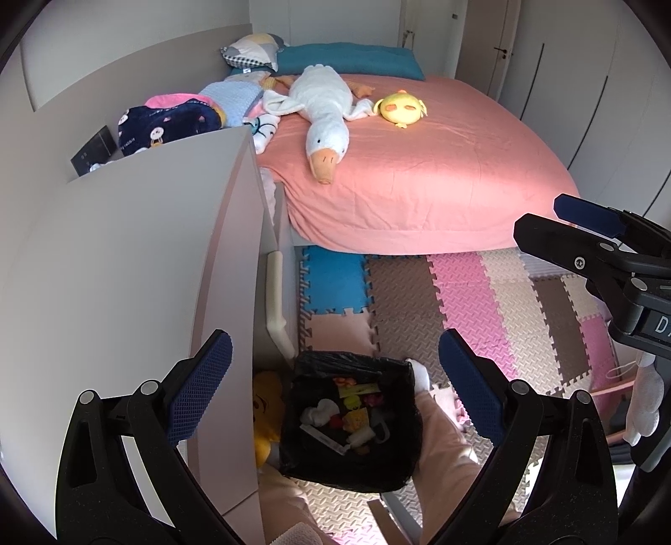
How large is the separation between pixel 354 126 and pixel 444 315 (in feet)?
2.690

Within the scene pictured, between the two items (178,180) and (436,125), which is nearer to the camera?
(178,180)

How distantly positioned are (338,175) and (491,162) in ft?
2.054

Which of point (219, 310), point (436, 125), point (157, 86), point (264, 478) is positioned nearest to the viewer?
point (219, 310)

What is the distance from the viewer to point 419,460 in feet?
1.539

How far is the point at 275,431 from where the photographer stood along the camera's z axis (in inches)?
25.70

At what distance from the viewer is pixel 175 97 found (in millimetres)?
510

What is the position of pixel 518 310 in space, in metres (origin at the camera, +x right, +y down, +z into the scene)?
(0.825, 0.196, 0.955)

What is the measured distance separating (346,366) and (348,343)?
0.217m

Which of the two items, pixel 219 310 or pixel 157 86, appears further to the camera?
pixel 157 86

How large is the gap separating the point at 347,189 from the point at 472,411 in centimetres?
78.1

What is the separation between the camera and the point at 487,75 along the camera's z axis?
1797 millimetres

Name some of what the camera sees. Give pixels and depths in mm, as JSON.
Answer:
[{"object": "black bag", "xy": [350, 419], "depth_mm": 708}, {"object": "pink bed", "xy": [420, 176], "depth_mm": 789}, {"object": "yellow plush", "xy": [401, 109], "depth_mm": 888}, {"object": "white goose plush", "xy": [327, 113], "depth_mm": 780}, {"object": "beige cabinet", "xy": [126, 273], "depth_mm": 190}]

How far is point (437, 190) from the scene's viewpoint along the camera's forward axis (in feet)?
2.685

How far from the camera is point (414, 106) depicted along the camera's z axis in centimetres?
88.5

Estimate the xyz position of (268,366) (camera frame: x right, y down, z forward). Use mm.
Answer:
(-207, 303, 727)

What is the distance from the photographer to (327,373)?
70.0 centimetres

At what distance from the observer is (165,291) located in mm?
182
